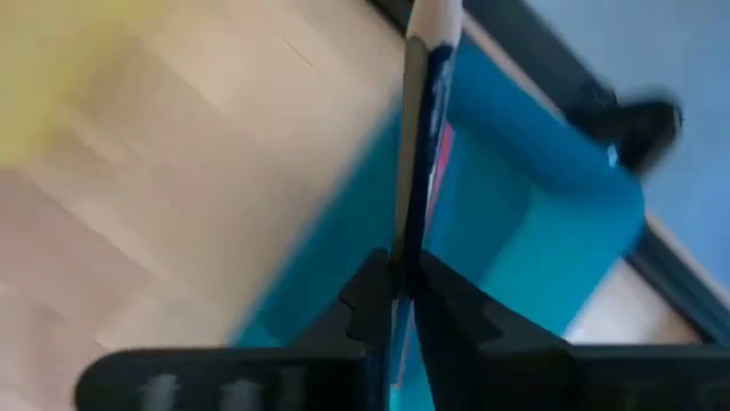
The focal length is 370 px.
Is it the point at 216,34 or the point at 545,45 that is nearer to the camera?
the point at 216,34

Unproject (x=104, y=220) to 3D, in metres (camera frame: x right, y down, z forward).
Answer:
(-0.138, 0.008, 0.195)

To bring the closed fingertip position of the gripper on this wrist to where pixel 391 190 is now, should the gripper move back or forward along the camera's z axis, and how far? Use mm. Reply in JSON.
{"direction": "forward", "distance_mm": 103}

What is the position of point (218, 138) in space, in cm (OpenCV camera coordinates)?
(-7.8, -3.6, 19.9)

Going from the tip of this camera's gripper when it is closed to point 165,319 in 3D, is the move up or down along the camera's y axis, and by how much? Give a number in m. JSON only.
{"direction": "down", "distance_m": 0.045}

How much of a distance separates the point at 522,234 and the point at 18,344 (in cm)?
28.4

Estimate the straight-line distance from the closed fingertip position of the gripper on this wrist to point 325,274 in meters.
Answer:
0.11

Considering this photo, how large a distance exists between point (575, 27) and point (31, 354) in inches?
14.16

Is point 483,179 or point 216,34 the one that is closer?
point 216,34

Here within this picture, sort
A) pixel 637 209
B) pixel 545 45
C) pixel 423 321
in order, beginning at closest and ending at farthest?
1. pixel 423 321
2. pixel 637 209
3. pixel 545 45

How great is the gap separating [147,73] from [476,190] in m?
0.19

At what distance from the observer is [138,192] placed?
0.20 meters

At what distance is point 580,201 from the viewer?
0.20 m

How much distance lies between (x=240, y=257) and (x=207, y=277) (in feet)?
0.07

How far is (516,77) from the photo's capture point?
21.5 cm

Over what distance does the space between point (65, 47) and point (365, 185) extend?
16.5 cm

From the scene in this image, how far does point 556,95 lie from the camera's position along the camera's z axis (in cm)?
22.1

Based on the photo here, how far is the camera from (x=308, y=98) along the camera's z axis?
20.4 centimetres

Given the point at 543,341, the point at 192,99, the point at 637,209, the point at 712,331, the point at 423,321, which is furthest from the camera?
the point at 712,331

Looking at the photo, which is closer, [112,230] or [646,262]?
[112,230]

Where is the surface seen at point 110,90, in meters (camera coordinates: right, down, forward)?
(-0.130, -0.059, 0.188)

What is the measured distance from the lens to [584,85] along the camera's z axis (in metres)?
0.22

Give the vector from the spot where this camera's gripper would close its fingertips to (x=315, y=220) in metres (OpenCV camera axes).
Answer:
(-0.038, -0.009, 0.102)

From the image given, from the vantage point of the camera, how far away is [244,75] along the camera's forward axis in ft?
0.65

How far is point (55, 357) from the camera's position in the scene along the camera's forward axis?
0.20 meters

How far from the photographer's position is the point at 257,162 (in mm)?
204

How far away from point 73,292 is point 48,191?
0.180ft
